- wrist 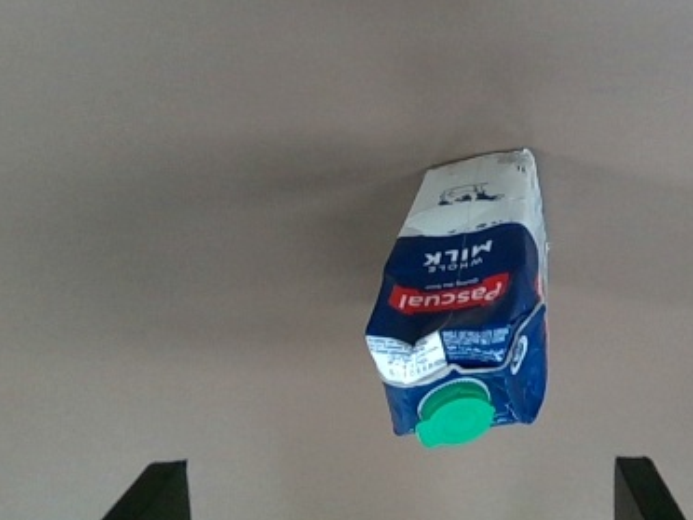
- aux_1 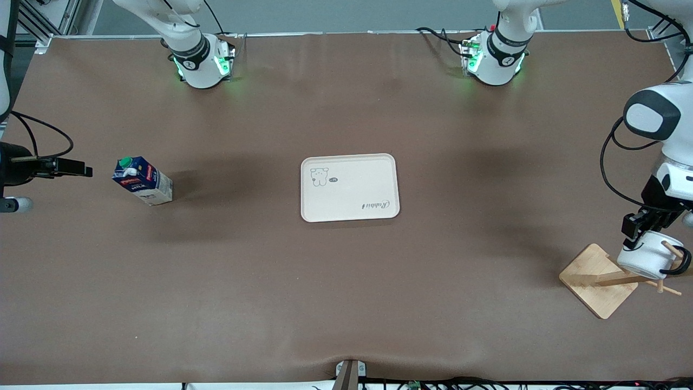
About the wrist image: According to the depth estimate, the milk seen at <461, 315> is 313 mm from the camera.
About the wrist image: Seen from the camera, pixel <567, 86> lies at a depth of 437 mm.
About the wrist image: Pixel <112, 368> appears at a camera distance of 624 mm.
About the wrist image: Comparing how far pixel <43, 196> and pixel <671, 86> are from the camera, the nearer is pixel <671, 86>.
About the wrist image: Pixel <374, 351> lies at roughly 315 mm from the camera.
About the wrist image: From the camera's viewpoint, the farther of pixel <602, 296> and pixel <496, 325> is pixel <602, 296>.
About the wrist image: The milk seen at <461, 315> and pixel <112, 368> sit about 396 mm from each other.
